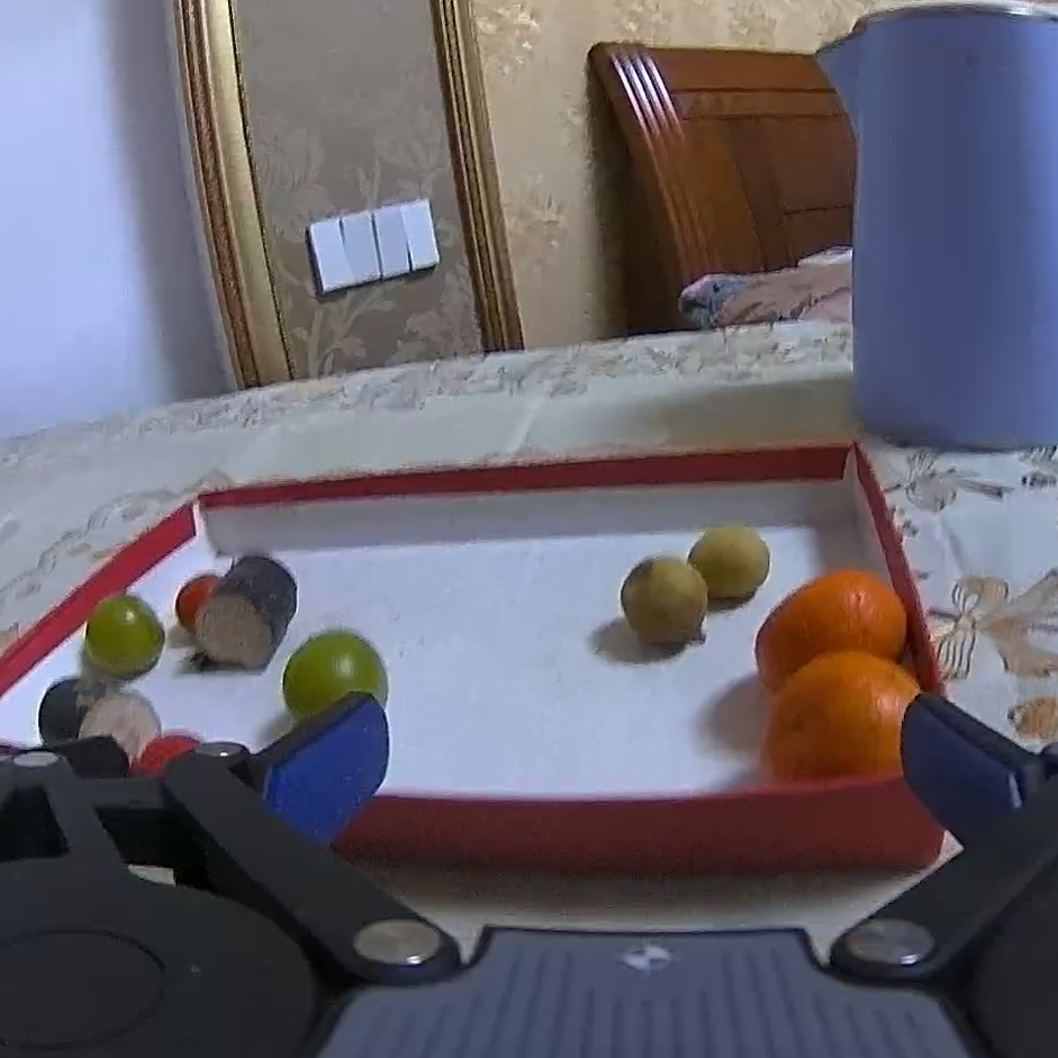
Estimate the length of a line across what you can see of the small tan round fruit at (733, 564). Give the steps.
Actual size ≈ 2.7 cm
Opposite edges: (711, 528), (753, 594)
Size in the image = √((753 − 711)² + (594 − 528)²) = 78 px
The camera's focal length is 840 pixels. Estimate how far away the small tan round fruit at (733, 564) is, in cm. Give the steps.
Distance = focal length × actual size / size in the image = 840 × 2.7 / 78 = 29.1 cm
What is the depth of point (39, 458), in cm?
64.0
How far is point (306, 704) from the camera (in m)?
0.24
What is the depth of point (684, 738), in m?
0.23
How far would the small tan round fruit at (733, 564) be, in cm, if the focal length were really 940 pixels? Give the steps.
Distance = focal length × actual size / size in the image = 940 × 2.7 / 78 = 32.5 cm
